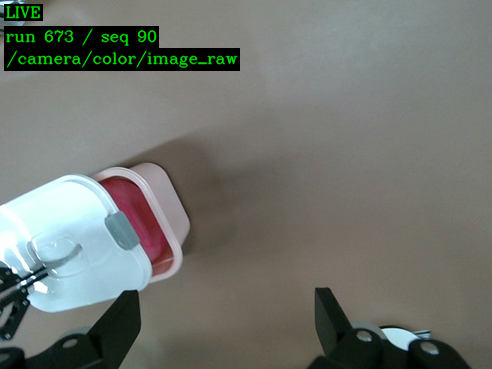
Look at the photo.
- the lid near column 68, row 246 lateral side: left
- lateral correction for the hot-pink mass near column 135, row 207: left
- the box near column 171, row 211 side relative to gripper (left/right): left
